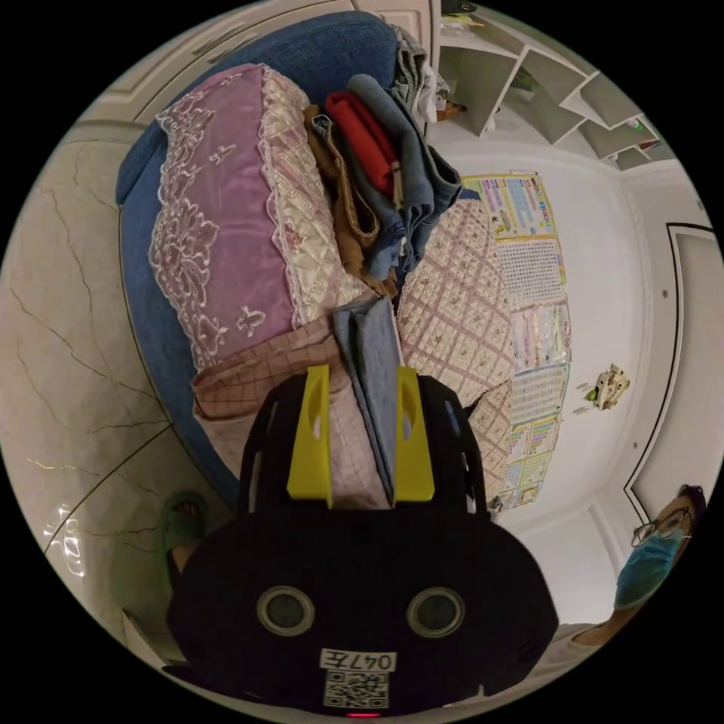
What is the distance between the camera and the point at [489, 451]? In centimeters, please. Round it. 138 cm.
From the camera's point of view, is the point at [357, 397] more than 20 cm away? Yes.
which is nearer, the point at [289, 350] or the point at [347, 376] The point at [289, 350].
What is the distance between the point at [289, 350] and the point at [489, 451], measured point to point? In centimeters, please. Round it. 167 cm.
how about the point at [285, 210], is it farther than 40 cm from the camera No.
